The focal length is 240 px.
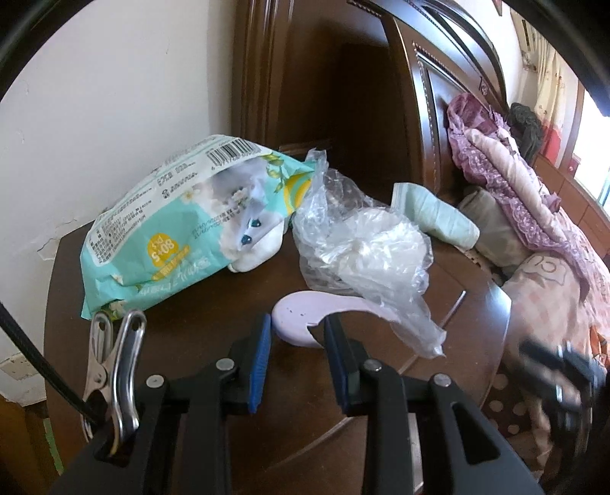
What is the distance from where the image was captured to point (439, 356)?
0.144 meters

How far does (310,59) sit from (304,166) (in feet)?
0.705

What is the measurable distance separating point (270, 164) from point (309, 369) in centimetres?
14.2

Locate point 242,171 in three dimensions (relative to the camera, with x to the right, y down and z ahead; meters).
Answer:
(-0.036, -0.060, 0.148)

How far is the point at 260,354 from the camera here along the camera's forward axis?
87 mm

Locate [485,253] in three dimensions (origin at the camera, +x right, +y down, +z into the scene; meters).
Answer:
(0.343, -0.013, 0.318)

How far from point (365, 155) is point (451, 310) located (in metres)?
0.255

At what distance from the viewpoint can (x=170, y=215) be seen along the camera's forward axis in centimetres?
13.4

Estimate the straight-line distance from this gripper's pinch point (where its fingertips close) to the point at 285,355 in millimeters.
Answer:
31

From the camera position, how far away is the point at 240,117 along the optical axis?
0.246 metres

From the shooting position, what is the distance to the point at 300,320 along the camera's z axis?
117 mm

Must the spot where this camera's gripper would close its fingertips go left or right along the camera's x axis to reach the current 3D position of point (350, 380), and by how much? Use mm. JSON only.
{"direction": "right", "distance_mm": 19}

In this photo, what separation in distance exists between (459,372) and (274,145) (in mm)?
344

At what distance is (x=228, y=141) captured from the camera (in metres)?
0.164

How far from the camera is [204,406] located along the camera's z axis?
0.056m

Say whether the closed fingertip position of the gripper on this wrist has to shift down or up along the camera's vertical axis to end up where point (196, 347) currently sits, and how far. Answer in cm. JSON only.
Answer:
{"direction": "down", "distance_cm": 2.4}

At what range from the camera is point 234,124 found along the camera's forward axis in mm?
263

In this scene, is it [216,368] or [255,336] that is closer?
[216,368]

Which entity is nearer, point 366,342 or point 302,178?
point 366,342

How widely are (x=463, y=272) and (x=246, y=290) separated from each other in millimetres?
230

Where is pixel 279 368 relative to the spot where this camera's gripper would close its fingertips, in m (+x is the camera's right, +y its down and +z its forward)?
(-0.010, 0.034, 0.007)

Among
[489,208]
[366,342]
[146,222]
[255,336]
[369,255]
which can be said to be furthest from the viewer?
[489,208]

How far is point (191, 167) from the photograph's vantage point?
151mm

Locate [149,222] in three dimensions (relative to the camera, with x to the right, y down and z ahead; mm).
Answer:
(-97, -25, 132)

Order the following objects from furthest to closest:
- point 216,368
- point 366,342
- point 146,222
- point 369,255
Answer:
1. point 369,255
2. point 366,342
3. point 146,222
4. point 216,368

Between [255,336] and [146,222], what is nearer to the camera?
[255,336]

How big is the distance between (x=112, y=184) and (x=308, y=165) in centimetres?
25.2
